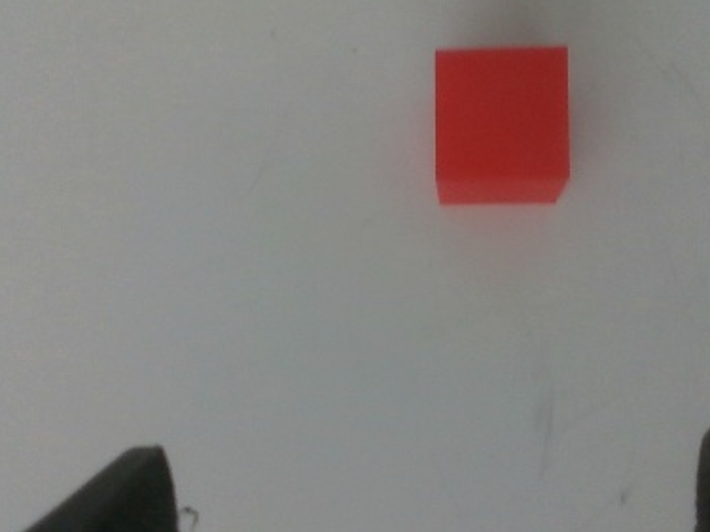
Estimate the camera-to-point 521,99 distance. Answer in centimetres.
30.1 cm
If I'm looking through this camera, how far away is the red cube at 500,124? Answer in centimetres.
30.1 cm
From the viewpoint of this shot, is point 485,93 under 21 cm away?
no
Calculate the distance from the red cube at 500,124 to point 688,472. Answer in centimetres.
15.4 cm
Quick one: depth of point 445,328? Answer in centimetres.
34.5 cm
